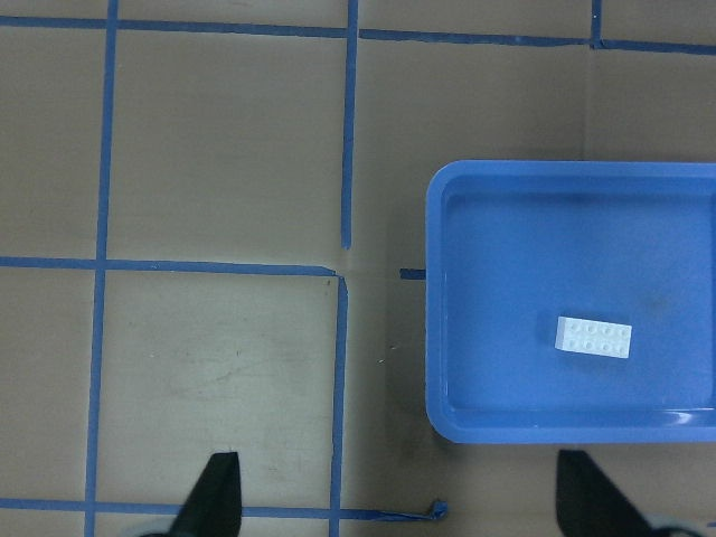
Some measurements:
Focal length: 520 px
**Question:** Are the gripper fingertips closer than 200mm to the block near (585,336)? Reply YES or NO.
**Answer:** NO

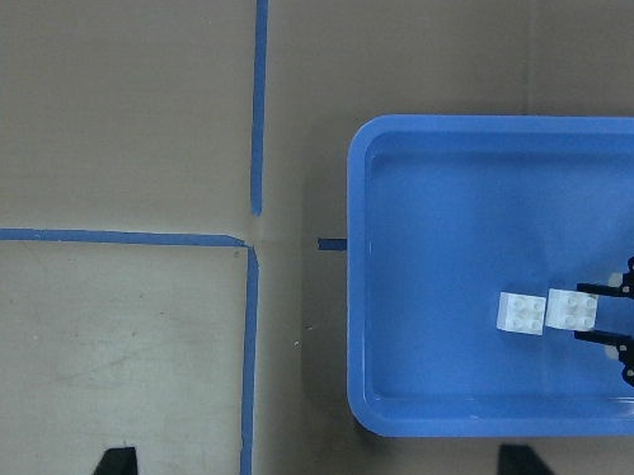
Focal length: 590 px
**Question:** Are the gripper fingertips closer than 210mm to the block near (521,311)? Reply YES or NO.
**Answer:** NO

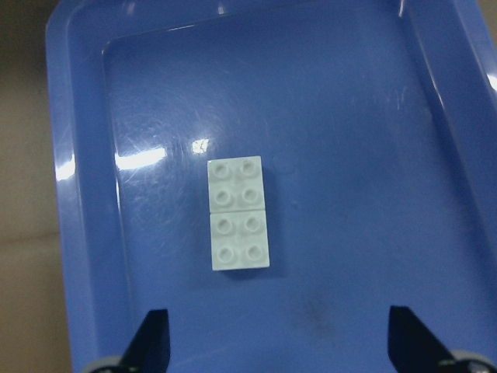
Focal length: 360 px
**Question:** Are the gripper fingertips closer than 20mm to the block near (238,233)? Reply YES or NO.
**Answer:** NO

